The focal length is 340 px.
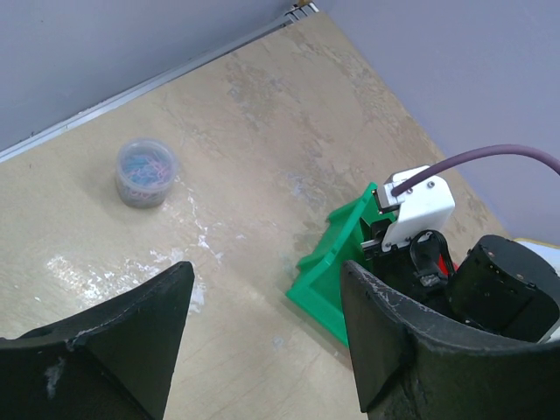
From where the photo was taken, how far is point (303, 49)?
0.598 meters

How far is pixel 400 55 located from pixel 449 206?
454 mm

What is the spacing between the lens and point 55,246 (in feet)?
1.082

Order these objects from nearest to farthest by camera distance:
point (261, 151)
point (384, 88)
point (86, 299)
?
point (86, 299) → point (261, 151) → point (384, 88)

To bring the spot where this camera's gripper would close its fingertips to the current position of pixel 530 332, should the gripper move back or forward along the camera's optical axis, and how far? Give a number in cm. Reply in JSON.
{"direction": "forward", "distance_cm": 8.7}

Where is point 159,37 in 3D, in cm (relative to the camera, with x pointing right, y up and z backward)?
(-15.5, 21.8, -41.8)

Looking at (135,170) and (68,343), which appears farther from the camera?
(135,170)

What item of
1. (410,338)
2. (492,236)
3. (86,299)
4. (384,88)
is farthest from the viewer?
(384,88)

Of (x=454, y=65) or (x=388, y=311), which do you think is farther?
(x=454, y=65)

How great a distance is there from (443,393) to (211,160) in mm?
414

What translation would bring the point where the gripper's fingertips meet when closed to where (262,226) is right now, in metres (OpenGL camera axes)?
(-0.021, 0.008, -0.295)

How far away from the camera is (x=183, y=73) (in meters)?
0.475

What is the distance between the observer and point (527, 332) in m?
0.236

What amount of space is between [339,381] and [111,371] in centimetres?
40.1

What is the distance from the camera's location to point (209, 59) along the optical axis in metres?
0.506

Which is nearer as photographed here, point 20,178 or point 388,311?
point 388,311

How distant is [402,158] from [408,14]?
250 millimetres

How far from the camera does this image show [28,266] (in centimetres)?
31.5

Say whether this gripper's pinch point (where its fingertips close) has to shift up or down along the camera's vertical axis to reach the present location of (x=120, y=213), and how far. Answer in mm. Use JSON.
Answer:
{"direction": "up", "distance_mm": 25}

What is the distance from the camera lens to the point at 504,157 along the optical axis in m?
0.634

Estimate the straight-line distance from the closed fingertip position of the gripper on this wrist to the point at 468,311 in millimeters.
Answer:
186

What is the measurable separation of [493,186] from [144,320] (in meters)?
0.748

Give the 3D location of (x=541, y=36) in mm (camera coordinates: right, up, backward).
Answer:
(383, 263, -502)

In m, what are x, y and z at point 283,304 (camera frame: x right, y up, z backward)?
(-0.001, -0.113, -0.421)

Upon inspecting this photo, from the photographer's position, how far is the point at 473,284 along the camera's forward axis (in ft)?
0.806

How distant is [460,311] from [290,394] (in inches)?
8.89

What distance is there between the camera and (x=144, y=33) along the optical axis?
39.0 centimetres
